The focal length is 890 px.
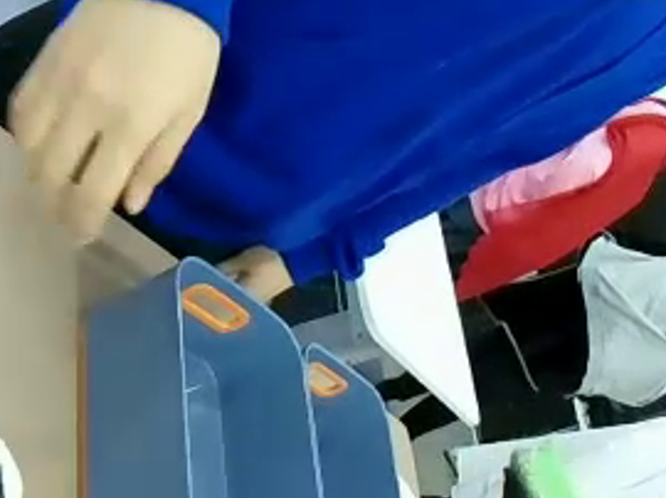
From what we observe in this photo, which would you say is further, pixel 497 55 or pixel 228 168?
pixel 228 168

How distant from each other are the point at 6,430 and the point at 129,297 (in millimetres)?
139

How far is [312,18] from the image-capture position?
696 mm

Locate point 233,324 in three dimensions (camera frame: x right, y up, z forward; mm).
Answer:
(-83, -63, 744)

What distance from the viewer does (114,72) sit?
16.77 inches

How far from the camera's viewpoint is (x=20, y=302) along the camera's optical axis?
592mm

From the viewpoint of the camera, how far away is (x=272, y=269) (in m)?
0.89

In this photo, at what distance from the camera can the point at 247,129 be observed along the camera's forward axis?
0.77 metres

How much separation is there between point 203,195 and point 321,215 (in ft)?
0.38

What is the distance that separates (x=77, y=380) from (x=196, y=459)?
0.15m

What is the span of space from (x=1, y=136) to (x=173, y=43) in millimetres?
254

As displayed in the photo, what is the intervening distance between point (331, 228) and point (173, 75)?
46.1cm

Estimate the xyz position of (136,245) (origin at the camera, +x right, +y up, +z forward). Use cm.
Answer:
(-16.9, 0.3, 75.9)

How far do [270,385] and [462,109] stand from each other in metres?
0.29

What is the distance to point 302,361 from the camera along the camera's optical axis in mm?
774

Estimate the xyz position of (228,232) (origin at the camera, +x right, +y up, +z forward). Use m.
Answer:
(-0.102, 0.016, 0.868)

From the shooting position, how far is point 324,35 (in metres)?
0.70

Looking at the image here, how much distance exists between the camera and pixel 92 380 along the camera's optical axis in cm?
62.0

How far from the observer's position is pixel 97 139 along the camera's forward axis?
1.427 feet
